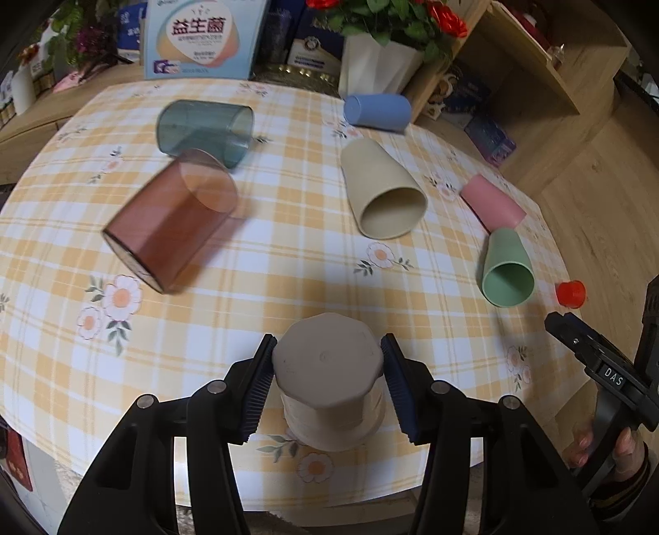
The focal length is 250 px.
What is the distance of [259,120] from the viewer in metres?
0.305

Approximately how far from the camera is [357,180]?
23.4 centimetres

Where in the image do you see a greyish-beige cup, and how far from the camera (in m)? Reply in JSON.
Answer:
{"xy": [328, 380], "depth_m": 0.094}

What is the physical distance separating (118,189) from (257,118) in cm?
21.7

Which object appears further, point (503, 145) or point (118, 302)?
point (503, 145)

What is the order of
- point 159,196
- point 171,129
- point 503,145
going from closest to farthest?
point 159,196, point 171,129, point 503,145

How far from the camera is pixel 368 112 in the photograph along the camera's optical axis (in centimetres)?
34.4

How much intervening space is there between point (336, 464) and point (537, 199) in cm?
91.3

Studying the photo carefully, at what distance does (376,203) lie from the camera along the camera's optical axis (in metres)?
0.275

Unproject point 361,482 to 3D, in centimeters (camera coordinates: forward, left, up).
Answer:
(14.5, -2.6, -16.0)

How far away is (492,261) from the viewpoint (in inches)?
10.21

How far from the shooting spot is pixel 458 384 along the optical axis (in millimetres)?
210

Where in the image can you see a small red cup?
(571, 293)

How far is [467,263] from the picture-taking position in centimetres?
29.7

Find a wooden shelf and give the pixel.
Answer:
(536, 70)

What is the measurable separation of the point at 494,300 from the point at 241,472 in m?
0.329

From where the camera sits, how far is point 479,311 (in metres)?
0.264

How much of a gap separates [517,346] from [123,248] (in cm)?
42.3

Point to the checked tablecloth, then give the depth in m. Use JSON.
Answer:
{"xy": [296, 264], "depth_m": 0.216}

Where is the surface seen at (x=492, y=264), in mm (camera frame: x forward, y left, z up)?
(255, -194, 11)

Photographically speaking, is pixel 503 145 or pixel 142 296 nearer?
pixel 142 296
